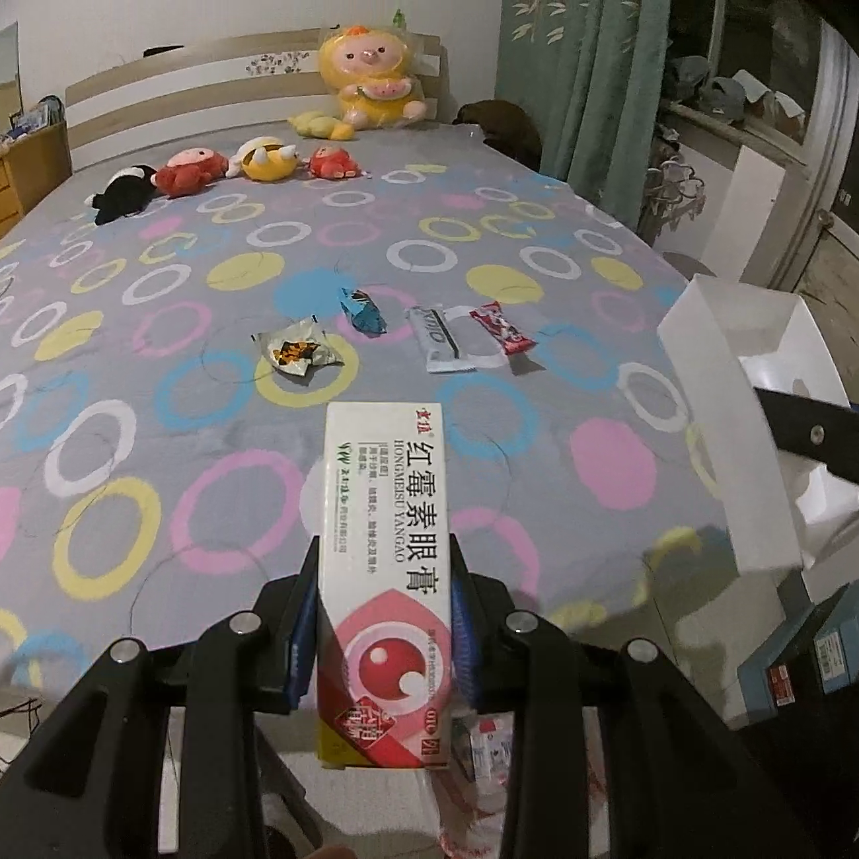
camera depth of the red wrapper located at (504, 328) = 39.0 cm.
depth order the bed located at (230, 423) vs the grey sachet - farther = The grey sachet.
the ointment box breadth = 3.2 cm.
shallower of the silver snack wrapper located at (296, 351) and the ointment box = The ointment box.
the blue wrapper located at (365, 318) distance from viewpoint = 41.1 cm.
